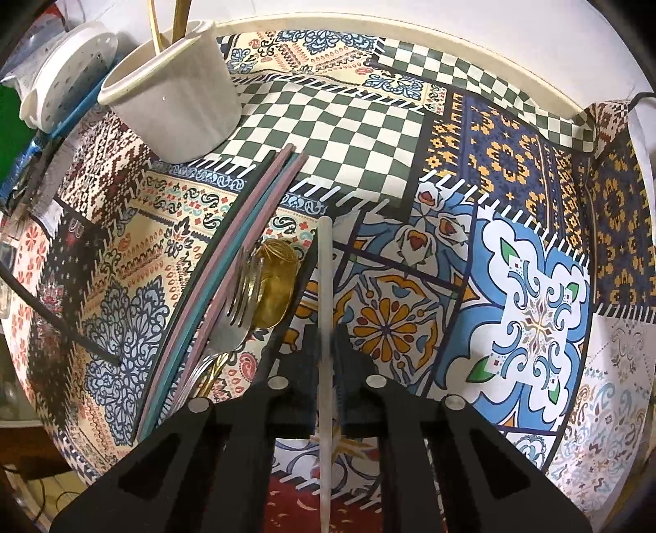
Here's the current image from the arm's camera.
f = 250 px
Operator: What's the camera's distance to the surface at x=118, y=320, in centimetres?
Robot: around 13.9 centimetres
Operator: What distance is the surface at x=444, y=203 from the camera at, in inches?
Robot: around 5.4 inches
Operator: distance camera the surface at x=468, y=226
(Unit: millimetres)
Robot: around 133 millimetres
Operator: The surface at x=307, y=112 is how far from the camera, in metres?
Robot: around 0.164 metres
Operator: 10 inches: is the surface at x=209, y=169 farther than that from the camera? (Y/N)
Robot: N
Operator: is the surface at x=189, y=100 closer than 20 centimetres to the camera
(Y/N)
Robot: Y
